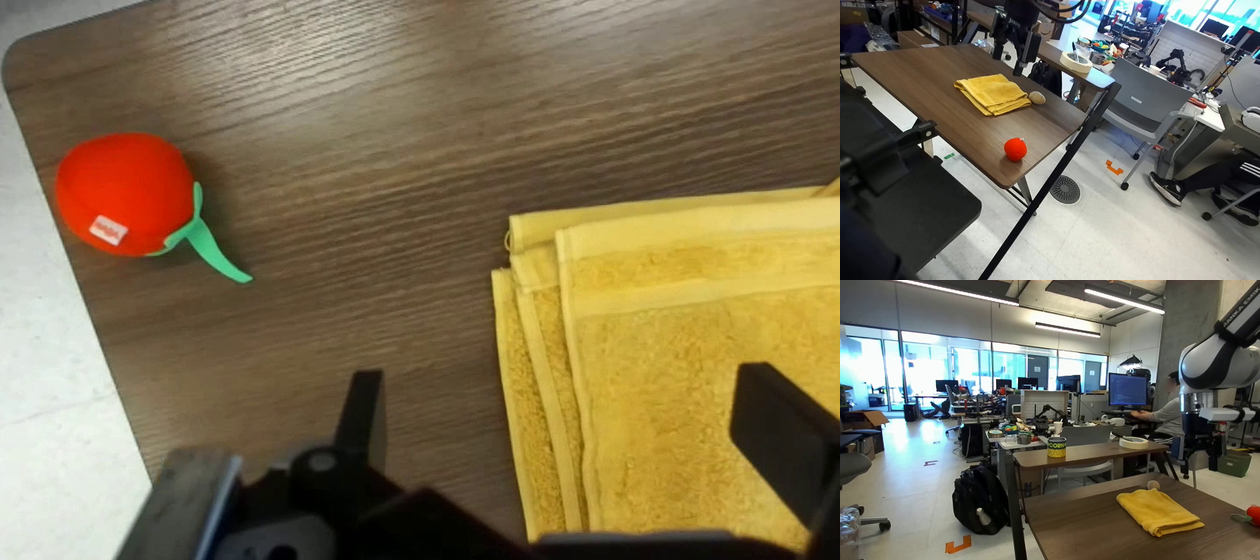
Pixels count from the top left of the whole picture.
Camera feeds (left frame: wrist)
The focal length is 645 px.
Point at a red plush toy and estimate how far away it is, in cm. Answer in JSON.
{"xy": [127, 191], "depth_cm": 24.9}
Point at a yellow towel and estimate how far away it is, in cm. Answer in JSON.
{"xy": [718, 350], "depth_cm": 28.8}
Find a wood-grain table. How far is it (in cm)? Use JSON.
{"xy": [365, 156], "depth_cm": 28.4}
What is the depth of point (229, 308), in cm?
29.9
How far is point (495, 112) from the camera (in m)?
0.28
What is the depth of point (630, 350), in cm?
28.9
